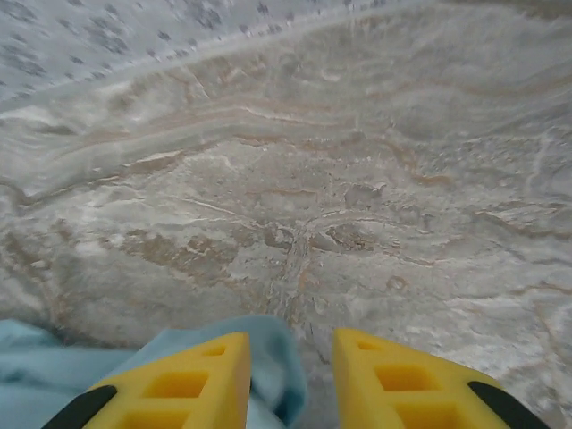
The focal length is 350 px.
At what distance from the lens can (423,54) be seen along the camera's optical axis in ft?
1.059

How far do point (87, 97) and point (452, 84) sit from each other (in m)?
0.398

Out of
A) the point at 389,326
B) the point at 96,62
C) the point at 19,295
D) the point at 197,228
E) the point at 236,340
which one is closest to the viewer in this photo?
the point at 236,340

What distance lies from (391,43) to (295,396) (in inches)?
12.71

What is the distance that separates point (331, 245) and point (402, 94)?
0.154 meters

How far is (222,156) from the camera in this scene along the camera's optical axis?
34.3 cm

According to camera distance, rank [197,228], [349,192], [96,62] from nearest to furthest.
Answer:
[349,192] < [197,228] < [96,62]

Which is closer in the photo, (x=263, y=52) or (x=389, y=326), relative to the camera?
(x=389, y=326)

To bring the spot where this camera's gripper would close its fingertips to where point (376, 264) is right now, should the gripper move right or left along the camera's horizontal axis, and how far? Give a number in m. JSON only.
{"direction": "right", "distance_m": 0.071}

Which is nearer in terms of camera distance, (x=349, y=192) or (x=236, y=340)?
(x=236, y=340)

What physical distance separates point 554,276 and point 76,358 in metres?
0.376

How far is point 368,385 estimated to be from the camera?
0.063 metres

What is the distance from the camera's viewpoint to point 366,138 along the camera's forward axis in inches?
12.32

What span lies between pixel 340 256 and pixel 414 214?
7.0 centimetres

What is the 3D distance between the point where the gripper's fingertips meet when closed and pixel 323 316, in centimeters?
19.4

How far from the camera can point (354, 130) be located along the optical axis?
1.044 ft

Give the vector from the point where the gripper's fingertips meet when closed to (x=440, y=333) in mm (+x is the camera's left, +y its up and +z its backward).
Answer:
(-112, -53, -163)

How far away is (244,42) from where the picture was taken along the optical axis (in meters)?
0.377

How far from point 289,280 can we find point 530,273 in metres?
0.182

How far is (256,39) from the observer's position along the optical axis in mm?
375

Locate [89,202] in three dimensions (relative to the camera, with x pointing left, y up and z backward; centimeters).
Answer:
(20.9, 1.3, -36.6)

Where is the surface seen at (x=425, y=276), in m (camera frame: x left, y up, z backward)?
(-0.108, -0.048, -0.270)

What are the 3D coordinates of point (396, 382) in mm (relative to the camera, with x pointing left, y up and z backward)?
(-23, -35, -73)

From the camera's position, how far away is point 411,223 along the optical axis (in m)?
0.283

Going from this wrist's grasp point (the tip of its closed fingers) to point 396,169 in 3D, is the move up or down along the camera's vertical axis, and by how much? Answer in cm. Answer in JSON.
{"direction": "up", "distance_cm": 7.4}

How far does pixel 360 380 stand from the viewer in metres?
0.065

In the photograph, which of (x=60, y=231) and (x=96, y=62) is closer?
(x=60, y=231)
